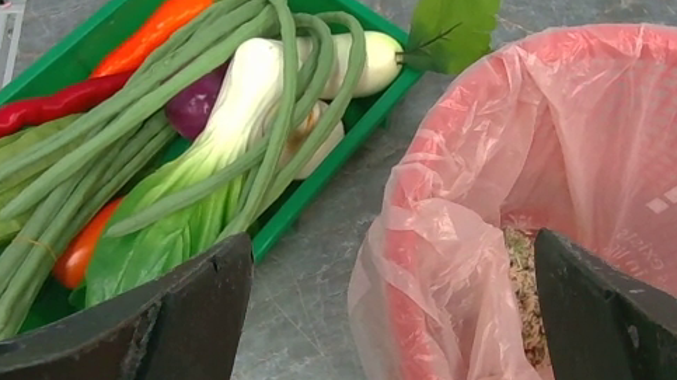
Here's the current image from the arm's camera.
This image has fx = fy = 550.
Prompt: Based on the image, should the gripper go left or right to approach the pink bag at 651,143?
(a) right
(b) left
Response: a

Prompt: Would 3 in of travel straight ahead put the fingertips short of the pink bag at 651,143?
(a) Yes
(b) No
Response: a

